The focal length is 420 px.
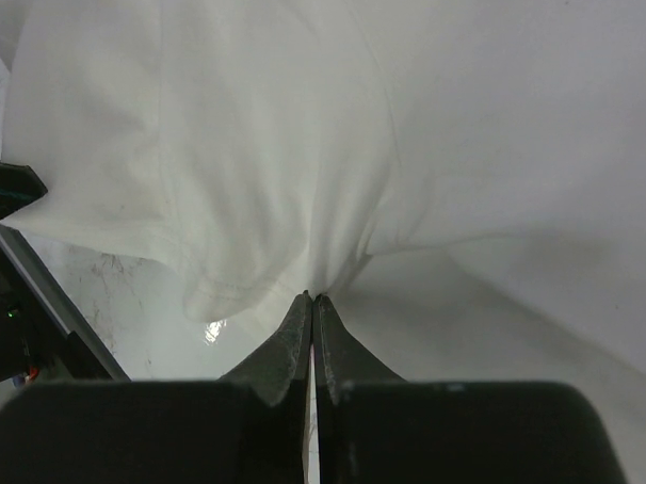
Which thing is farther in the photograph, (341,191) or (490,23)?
(341,191)

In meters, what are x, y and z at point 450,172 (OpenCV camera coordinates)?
(0.035, -0.019, 0.115)

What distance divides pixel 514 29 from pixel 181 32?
10.8cm

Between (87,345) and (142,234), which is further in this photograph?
(87,345)

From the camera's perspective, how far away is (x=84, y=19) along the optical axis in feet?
0.549

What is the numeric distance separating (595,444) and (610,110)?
0.302 ft

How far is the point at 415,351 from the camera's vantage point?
141mm

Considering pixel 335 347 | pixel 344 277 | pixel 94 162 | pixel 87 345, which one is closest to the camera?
pixel 335 347

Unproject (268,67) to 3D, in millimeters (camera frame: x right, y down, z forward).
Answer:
(-18, -57, 135)

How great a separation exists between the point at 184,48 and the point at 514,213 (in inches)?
4.81

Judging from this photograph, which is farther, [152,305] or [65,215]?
[152,305]

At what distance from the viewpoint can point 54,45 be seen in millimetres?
172

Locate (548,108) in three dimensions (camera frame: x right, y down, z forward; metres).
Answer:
(0.055, -0.033, 0.101)

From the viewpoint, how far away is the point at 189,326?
217 millimetres

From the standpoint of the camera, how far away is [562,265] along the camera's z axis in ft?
0.355

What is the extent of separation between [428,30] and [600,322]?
89 millimetres

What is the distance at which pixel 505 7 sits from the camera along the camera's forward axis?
0.338 ft

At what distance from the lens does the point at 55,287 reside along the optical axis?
1.011 ft

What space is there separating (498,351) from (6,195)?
0.188 metres

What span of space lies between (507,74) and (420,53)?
0.077 feet

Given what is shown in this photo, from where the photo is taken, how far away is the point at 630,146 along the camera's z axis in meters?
0.096

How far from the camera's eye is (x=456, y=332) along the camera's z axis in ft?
0.427

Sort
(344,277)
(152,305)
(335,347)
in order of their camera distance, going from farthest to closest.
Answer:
(152,305)
(344,277)
(335,347)
